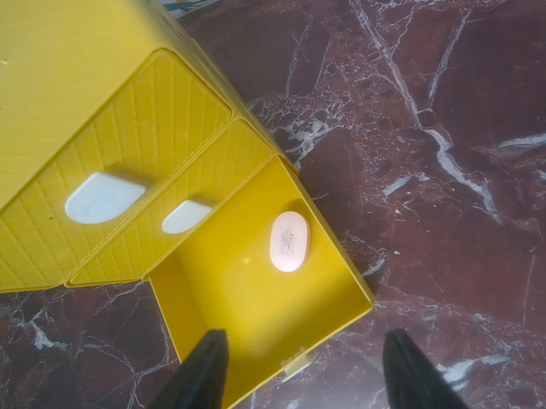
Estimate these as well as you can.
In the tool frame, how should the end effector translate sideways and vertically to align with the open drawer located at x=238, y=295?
7.7 centimetres to the left / 17.0 centimetres down.

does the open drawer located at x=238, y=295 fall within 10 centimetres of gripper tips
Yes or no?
No.

